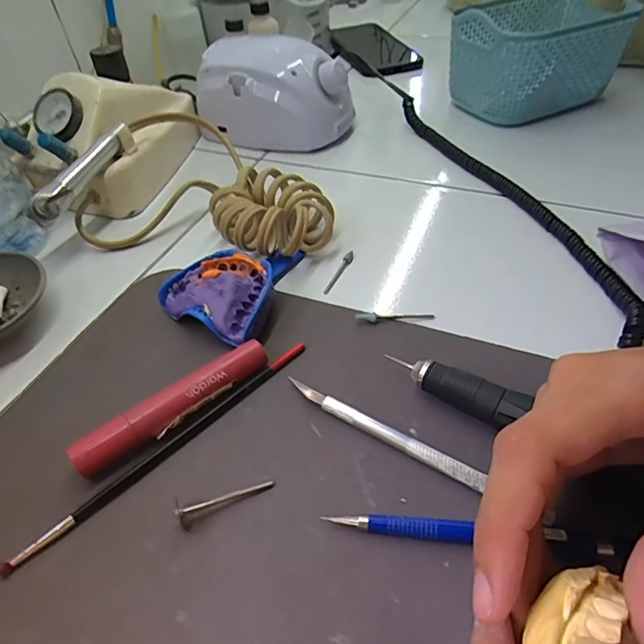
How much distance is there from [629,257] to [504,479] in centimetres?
24.4

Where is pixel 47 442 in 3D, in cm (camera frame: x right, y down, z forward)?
(-14.3, 6.3, 24.1)

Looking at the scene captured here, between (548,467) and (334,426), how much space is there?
127 mm

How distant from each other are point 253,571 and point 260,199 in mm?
259

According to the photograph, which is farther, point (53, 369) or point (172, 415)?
point (53, 369)

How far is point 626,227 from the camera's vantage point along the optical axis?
297 mm

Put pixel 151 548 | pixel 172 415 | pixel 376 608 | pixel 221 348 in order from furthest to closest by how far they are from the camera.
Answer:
pixel 221 348
pixel 172 415
pixel 151 548
pixel 376 608

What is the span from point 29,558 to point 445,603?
17.6 centimetres

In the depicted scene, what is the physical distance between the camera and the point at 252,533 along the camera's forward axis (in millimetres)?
203

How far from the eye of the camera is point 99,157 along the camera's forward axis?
352 mm

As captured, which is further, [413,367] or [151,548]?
[413,367]

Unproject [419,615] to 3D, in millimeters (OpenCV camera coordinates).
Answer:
(38, 113, 178)

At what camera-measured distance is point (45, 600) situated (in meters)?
0.191

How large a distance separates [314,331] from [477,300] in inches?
9.69

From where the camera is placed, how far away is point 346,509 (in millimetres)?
207

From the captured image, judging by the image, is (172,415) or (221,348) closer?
(172,415)

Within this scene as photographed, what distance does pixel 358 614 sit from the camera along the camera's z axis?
179mm

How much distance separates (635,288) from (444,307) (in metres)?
0.215

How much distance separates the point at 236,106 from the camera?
1.436ft

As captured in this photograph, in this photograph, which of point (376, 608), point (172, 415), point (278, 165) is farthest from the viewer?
point (278, 165)

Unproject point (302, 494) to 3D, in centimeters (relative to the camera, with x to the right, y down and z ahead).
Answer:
(-0.9, 8.0, 21.3)

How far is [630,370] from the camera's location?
0.442 ft

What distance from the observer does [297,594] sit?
0.606 ft
